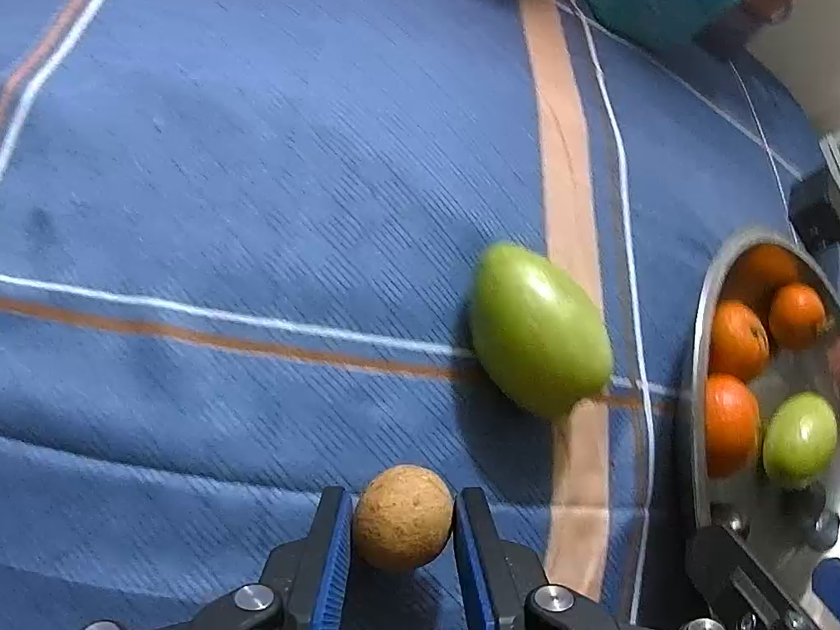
Someone meant to say 'the left one' of the green apple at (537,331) and the orange at (730,406), as the camera sees them, but said 'the right one' by mistake. Which did they intend, the orange at (730,406) or the green apple? Format: JSON -> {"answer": "the green apple"}
To stop the green apple from being pushed sideways into the orange at (730,406), which side of the green apple should a stopper go on, right or left, as the camera sees it? Format: JSON -> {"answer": "right"}
Which side of the frame should the arm head for if it wants to touch the steel bowl at (772,518): left or right? Format: JSON -> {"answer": "right"}
